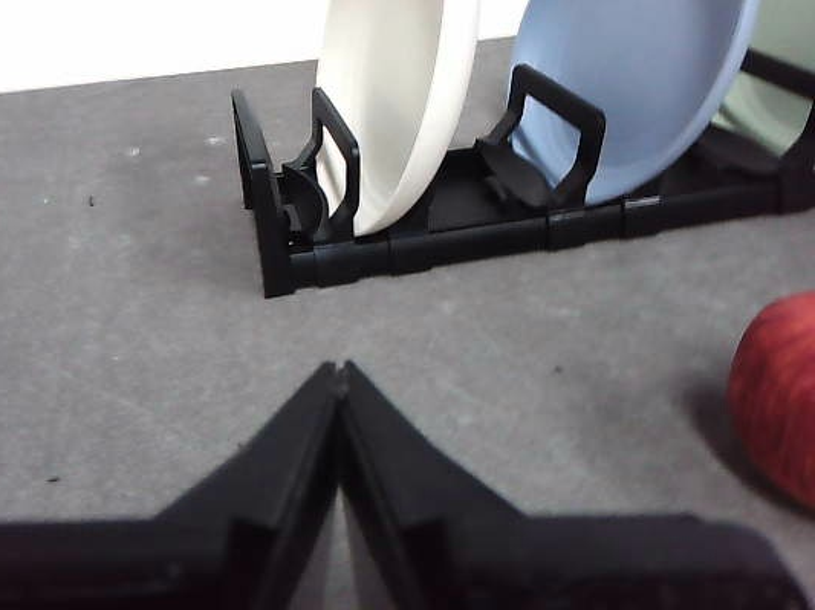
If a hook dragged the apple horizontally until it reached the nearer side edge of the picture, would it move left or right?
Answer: right
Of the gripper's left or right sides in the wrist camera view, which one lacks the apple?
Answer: left
